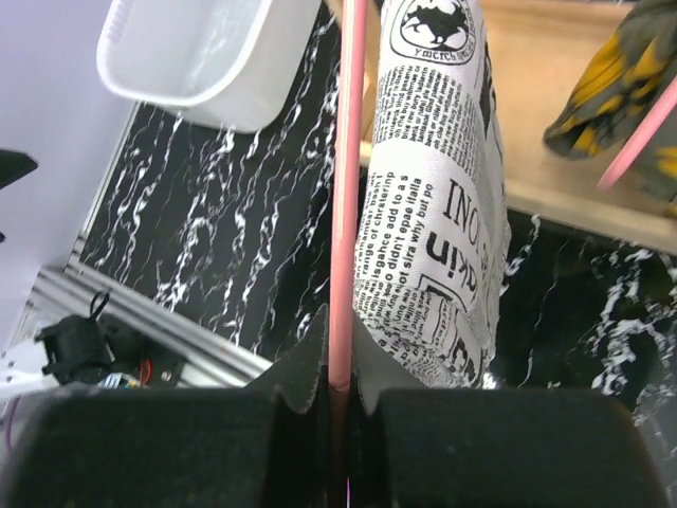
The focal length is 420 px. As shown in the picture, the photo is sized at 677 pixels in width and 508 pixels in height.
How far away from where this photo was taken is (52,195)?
78.0 cm

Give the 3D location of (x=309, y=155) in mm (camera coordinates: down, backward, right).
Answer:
(-155, -622, -50)

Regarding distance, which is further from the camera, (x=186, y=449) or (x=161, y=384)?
(x=161, y=384)

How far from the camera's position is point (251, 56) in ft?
1.649

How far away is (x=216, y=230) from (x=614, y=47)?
565 millimetres

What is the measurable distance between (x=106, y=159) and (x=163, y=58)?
0.782 ft

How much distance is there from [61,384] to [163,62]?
0.522 metres

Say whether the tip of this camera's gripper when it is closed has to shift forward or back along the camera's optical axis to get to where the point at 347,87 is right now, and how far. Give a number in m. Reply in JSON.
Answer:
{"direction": "back", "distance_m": 0.061}

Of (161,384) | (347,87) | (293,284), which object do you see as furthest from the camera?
(161,384)

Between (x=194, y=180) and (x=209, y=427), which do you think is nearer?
(x=209, y=427)

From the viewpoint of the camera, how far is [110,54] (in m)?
0.610

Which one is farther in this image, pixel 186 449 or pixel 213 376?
pixel 213 376

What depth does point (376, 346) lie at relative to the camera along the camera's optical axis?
99 millimetres

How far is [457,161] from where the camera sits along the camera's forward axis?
0.166 meters

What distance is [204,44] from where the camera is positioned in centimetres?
73.7

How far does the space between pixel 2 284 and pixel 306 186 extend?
0.611 m

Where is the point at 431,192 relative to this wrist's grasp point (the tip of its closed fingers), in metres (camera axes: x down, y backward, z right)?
(-0.045, -0.011, 0.036)

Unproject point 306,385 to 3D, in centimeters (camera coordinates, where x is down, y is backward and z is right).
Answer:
(2.3, -7.6, -0.7)

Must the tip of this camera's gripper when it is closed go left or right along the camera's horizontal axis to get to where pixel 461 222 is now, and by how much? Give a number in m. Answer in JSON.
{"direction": "right", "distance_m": 0.049}

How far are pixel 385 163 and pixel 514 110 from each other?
16.77 inches

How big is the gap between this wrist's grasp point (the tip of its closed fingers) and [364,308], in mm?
11

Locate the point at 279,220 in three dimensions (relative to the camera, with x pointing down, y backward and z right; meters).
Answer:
(-0.057, -0.621, -0.094)

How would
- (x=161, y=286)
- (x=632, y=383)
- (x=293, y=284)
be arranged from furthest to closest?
(x=161, y=286) > (x=293, y=284) > (x=632, y=383)

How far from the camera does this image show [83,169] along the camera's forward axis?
811 mm

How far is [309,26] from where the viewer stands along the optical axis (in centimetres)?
63.7

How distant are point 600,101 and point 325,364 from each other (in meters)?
0.271

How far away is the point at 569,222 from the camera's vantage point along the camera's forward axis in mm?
468
